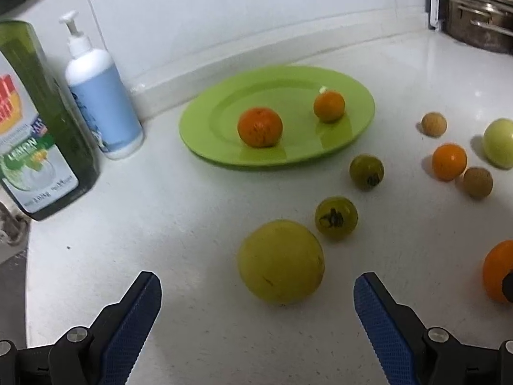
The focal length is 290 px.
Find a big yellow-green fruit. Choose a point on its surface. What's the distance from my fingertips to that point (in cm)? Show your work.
Where the fingertips would meet: at (256, 274), depth ≈ 13.1 cm
Big yellow-green fruit: at (280, 260), depth ≈ 15.0 cm
Ahead = object depth − fingertip depth = 15.0 − 13.1 = 1.9 cm
Right of the fingertips ≈ 1.2 cm
Down from the fingertips ≈ -0.2 cm
Total distance = √(ahead² + right² + down²) = √(1.9² + 1.2² + (-0.2)²) = 2.3 cm
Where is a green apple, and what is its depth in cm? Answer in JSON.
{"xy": [503, 137], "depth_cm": 19.8}
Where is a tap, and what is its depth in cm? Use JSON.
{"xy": [10, 230], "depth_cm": 27.3}
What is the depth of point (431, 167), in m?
0.235
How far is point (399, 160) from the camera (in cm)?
24.9
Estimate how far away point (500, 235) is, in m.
0.171
